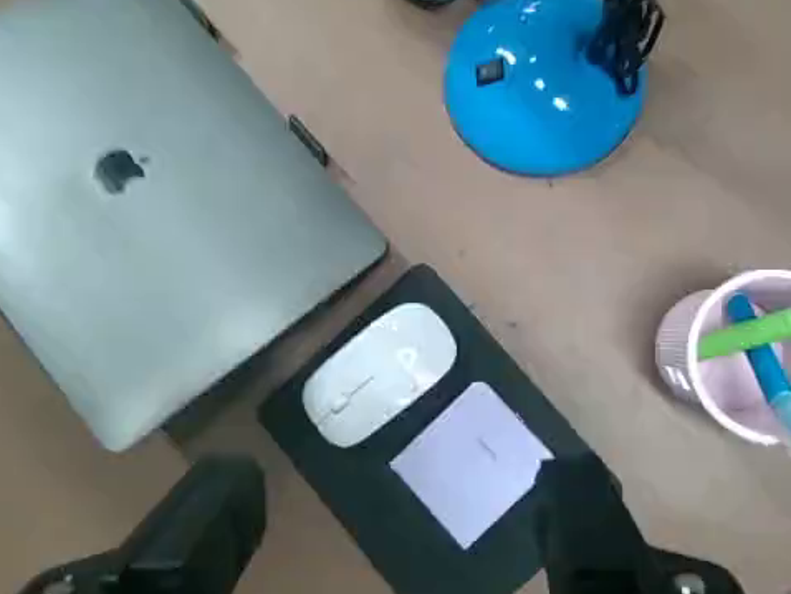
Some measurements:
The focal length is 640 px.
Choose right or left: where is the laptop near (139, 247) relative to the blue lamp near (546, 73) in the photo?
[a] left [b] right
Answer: [a] left
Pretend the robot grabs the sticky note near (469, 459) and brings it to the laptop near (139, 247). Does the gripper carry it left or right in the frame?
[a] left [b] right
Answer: [a] left
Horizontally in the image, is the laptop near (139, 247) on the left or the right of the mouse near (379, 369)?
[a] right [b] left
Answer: [b] left
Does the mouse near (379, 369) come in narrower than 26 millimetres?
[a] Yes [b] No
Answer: [b] No
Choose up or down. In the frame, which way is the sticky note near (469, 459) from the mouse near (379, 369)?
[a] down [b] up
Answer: [a] down
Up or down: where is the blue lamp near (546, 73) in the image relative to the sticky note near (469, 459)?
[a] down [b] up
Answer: [b] up
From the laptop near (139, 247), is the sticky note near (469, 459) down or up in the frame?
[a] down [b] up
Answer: [a] down
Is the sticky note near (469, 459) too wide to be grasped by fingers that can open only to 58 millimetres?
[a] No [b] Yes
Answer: [b] Yes
